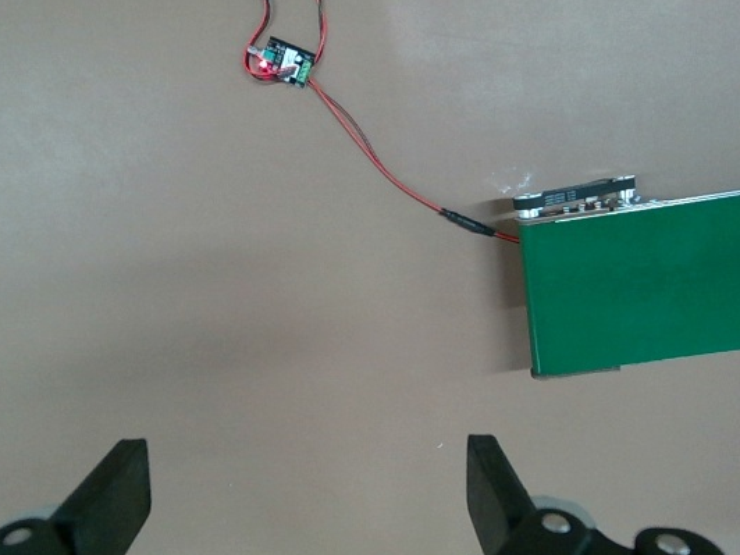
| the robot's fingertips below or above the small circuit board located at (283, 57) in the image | Below |
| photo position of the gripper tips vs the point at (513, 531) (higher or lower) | Higher |
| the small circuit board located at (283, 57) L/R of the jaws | Left |
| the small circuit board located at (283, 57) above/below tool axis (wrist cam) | Up by 21 cm |
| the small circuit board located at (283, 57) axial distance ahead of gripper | 38 cm |
